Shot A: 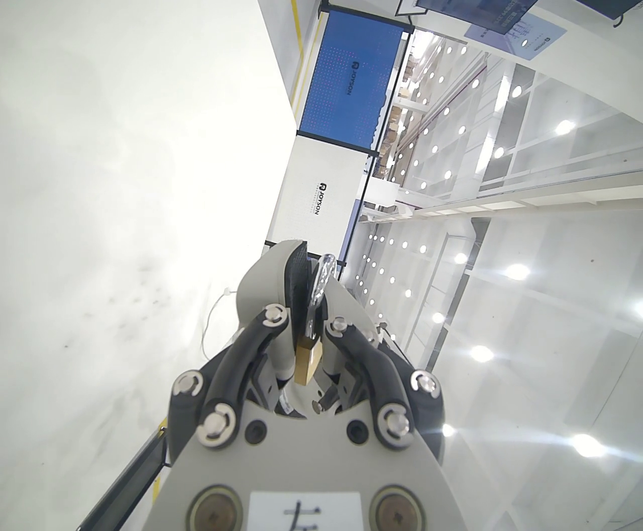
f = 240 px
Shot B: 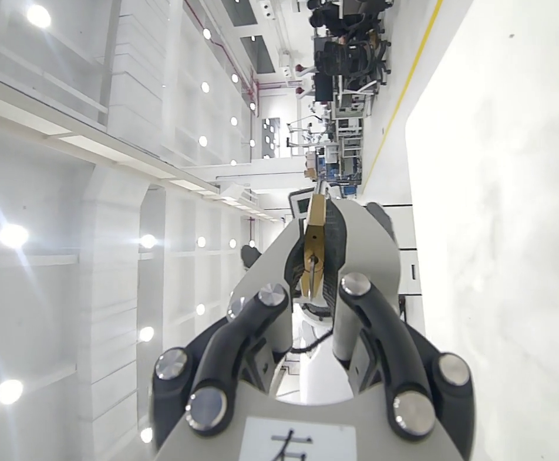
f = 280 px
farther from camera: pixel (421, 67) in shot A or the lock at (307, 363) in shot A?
pixel (421, 67) in shot A
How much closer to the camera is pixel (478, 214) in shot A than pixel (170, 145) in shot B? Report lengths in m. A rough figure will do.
0.8
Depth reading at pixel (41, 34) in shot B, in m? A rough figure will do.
3.2
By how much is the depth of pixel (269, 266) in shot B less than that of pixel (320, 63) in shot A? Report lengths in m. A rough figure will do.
2.3
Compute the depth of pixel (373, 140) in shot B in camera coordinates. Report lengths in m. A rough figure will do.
5.3
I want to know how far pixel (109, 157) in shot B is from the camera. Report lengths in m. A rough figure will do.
3.8
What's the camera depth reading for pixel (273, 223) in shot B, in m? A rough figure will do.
8.2
